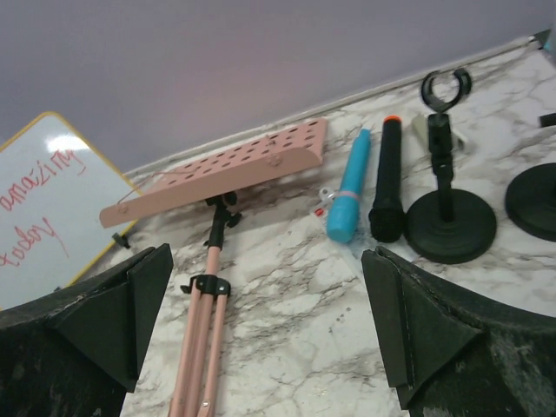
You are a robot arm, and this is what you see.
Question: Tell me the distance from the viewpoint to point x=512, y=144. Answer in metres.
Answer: 0.488

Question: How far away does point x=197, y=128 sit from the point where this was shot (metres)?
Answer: 0.806

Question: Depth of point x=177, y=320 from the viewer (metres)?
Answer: 0.546

